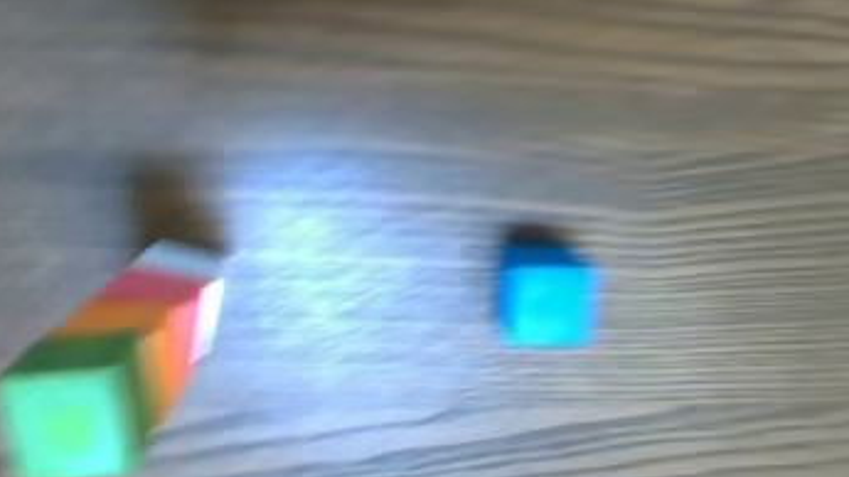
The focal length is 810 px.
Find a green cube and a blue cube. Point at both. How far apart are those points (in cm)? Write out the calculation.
Green cube: at (72, 392), depth ≈ 16.9 cm
Blue cube: at (547, 276), depth ≈ 24.6 cm
Offset across the image ≈ 11.9 cm
Depth offset = 24.6 - 16.9 = 7.7 cm
Distance = sqrt(offset across the image^2 + depth offset^2) = sqrt(11.9^2 + 7.7^2) = 14.2 cm
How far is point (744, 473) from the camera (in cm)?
30.0
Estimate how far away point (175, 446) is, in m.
0.29
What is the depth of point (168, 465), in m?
0.29
